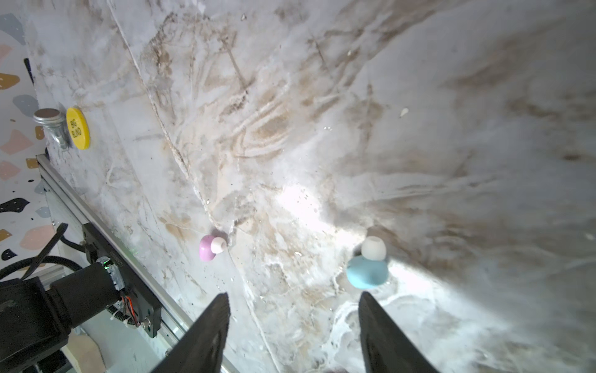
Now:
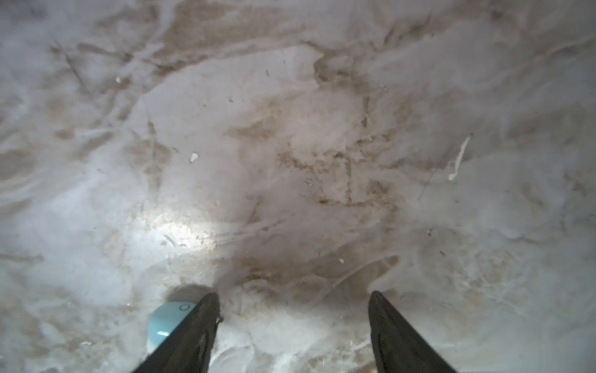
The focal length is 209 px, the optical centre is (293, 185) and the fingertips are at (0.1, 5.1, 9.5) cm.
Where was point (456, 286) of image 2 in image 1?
out of view
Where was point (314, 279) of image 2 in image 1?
[535, 252]
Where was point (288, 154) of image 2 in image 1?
[523, 101]
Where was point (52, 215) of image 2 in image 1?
[292, 161]
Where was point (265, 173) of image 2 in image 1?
[485, 124]
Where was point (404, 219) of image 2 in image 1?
out of view
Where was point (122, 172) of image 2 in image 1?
[341, 128]
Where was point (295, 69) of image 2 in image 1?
out of view
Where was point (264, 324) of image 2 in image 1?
[454, 284]
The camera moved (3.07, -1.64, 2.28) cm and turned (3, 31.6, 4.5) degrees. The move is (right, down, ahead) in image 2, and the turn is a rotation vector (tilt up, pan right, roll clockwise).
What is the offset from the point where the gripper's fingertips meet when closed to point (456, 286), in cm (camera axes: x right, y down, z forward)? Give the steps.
Match in image 1: out of view, so can't triangulate
Estimated depth: about 10.1 cm
Right of the camera: about 7.9 cm
Down from the camera: about 4.6 cm
Offset = (right, down, depth) - fingertips = (7.9, 4.6, 10.1) - (0.1, 5.1, 9.5) = (7.8, -0.5, 0.6) cm
If I closed now, would that point be between the fingertips? no
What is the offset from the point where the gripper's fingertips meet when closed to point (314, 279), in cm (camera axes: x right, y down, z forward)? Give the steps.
Match in image 1: (535, 252)
Lens distortion: small
With the camera's turn undone = (535, 252) rotated by (-3, -31.6, -4.5) degrees = (364, 231)
Parallax in x = 364 - 314 = 50 px
Pixels from centre = 364 - 293 = 71 px
Depth = (focal length * move right - pixels from centre * move ahead) / parallax = (209 * 3.07 - 71 * 2.28) / 50 = (641.63 - 161.88) / 50 = 479.75 / 50 = 9.6 cm
Right of the camera: about 1.0 cm
Down from the camera: about 4.1 cm
Offset = (right, down, depth) - fingertips = (1.0, 4.1, 9.6) - (0.1, 5.1, 9.5) = (0.9, -1.0, 0.1) cm
If I closed now, would that point be between the fingertips? maybe
